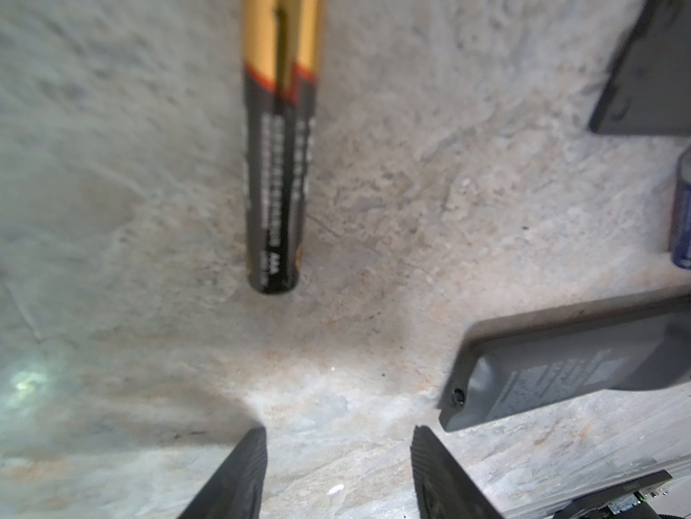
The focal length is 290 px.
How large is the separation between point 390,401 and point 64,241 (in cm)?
9.7

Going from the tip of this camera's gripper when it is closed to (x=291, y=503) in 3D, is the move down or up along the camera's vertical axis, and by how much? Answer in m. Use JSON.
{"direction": "down", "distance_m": 0.048}

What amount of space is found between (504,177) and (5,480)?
0.470ft

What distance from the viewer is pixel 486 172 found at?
0.213ft

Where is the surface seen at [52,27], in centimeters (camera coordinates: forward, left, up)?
(3.6, 3.6, 2.6)

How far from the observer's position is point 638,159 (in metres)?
0.076

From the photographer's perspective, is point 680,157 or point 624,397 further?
point 624,397

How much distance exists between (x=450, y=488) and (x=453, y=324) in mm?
40

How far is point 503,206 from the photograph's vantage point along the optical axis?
71 mm

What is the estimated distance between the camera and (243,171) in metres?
0.050

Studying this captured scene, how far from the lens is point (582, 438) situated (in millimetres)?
206

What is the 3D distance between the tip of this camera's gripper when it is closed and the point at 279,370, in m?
0.034

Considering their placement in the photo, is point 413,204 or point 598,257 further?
point 598,257

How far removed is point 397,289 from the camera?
0.247 ft

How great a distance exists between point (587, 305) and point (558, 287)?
2.3 centimetres

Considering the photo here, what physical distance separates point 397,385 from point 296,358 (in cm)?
4.0

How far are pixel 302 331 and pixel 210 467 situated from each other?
0.202 ft

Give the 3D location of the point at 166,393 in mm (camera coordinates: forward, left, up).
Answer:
(71, 45, -32)

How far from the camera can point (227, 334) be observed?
67mm

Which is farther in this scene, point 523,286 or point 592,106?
point 523,286

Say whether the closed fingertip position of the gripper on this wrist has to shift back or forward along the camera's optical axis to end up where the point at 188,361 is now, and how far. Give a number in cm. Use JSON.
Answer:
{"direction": "back", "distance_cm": 2.3}

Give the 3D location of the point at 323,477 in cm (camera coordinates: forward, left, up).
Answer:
(12.0, 0.9, -8.8)

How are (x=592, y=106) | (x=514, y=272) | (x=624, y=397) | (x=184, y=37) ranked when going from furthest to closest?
(x=624, y=397), (x=514, y=272), (x=592, y=106), (x=184, y=37)

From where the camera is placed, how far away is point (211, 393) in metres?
0.075

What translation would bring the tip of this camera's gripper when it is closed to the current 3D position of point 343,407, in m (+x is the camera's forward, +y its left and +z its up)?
(0.004, -0.002, 0.009)

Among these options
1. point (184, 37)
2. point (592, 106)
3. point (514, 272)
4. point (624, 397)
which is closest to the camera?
point (184, 37)

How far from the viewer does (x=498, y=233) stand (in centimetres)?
7.5
